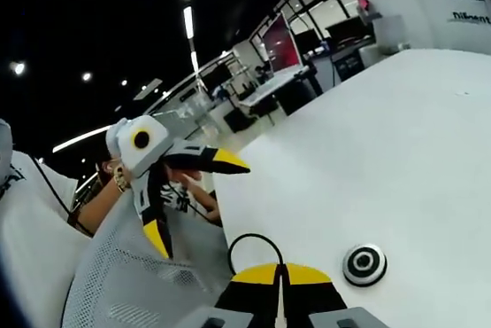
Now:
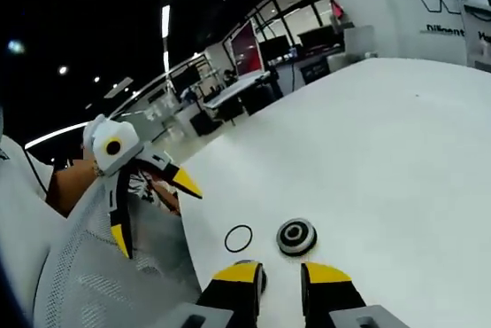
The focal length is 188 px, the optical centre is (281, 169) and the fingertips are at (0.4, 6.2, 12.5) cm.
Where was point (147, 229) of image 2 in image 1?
[185, 237]
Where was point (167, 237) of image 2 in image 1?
[208, 246]
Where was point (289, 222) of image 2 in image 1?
[357, 247]
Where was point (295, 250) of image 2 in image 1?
[364, 281]
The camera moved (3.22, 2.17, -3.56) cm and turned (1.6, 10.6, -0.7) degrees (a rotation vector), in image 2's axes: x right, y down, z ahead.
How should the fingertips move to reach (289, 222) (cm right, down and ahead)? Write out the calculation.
Same point in image 1: (357, 247)
Lens distortion: too large to triangulate
Estimated depth ≈ 20.3 cm
Right of the camera ≈ 0.9 cm
Down from the camera ≈ 5.9 cm
Offset = (right, down, depth) - fingertips = (0.9, 5.9, 20.3) - (0.4, 6.2, 12.5) = (0.5, -0.3, 7.8) cm
Is that point where the fingertips would close? no
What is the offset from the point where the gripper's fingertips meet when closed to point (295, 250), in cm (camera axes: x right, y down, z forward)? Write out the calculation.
Same point in image 1: (364, 281)
Lens distortion: too large to triangulate
Estimated depth ≈ 17.8 cm
Right of the camera ≈ 1.3 cm
Down from the camera ≈ 8.3 cm
Offset = (right, down, depth) - fingertips = (1.3, 8.3, 17.8) - (0.4, 6.2, 12.5) = (0.9, 2.1, 5.3) cm
Is that point where the fingertips would close? no
